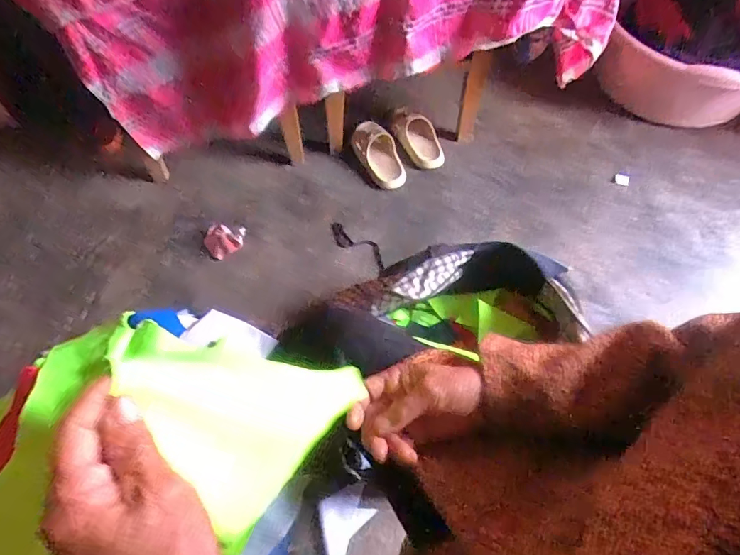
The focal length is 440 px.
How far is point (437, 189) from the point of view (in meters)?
1.094

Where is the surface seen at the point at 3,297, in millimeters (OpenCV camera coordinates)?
(-792, 42, 958)

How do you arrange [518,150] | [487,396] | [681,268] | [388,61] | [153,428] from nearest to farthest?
[153,428] < [487,396] < [388,61] < [681,268] < [518,150]

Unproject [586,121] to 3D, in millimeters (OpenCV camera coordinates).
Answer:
(595, -428, 1217)

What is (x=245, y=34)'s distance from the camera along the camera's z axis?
30.48 inches

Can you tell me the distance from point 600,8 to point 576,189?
1.304 feet

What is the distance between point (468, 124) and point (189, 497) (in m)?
1.076

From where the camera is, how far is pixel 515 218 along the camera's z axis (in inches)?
41.27

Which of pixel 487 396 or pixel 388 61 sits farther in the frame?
pixel 388 61

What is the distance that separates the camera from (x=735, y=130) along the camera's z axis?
3.960 feet

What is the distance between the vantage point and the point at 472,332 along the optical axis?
0.782m

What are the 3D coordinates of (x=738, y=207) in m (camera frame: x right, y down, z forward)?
(0.886, -0.168, 1.066)

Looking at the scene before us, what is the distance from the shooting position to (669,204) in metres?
1.069

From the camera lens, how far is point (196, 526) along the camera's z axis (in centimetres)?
21.0

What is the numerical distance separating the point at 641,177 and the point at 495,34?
1.912ft

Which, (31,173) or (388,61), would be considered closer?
(388,61)

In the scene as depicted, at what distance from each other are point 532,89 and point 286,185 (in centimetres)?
61.3

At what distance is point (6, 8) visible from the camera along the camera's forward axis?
0.854 m

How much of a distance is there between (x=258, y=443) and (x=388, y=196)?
0.875m

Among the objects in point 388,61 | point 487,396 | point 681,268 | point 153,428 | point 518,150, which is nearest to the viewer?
point 153,428

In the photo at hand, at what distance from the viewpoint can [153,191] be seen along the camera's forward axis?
1103mm

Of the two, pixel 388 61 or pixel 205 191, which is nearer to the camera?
pixel 388 61

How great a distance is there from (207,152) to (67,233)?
374 millimetres
